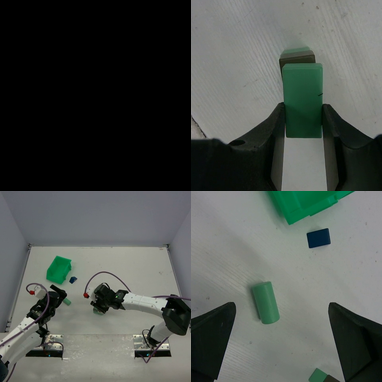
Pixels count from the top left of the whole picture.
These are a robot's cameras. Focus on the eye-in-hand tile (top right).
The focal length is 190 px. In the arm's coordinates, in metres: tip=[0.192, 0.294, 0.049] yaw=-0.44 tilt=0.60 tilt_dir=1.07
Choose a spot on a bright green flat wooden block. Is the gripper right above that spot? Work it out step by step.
Bright green flat wooden block: pixel (303, 85)
Going straight down, the gripper lands at: (305, 102)
Error right in the picture ≈ -0.003 m
Error up in the picture ≈ 0.018 m
Picture right, in the arm's axes = (cos(yaw), sin(yaw)) = (cos(-0.44), sin(-0.44)) = (0.905, -0.426)
Picture up, in the arm's axes = (-sin(yaw), cos(yaw)) = (0.426, 0.905)
Move = error right × picture right + error up × picture up = -0.003 × (0.905, -0.426) + 0.018 × (0.426, 0.905) = (0.005, 0.018) m
Goal = tip + move = (0.192, 0.294) + (0.005, 0.018) = (0.197, 0.312) m
Distance to move = √(0.005² + 0.018²) = 0.019 m
Lined up (within 0.02 m)? 0.019 < 0.02, so yes
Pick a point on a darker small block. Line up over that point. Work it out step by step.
Darker small block: pixel (296, 58)
Going straight down, the gripper lands at: (305, 102)
Error right in the picture ≈ -0.008 m
Error up in the picture ≈ 0.035 m
Picture right, in the arm's axes = (cos(yaw), sin(yaw)) = (cos(-0.44), sin(-0.44)) = (0.905, -0.426)
Picture up, in the arm's axes = (-sin(yaw), cos(yaw)) = (0.426, 0.905)
Move = error right × picture right + error up × picture up = -0.008 × (0.905, -0.426) + 0.035 × (0.426, 0.905) = (0.008, 0.035) m
Goal = tip + move = (0.192, 0.294) + (0.008, 0.035) = (0.200, 0.329) m
Distance to move = √(0.008² + 0.035²) = 0.036 m
Lined up already (within 0.02 m)? 0.036 ≥ 0.02, so no
